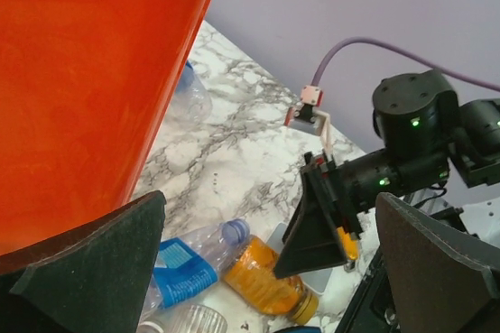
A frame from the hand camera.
### How far away along the pointing direction is the orange-labelled bottle near <273, 296> from the gripper fingertips? In inches, please.
Looks like 2.2 in.

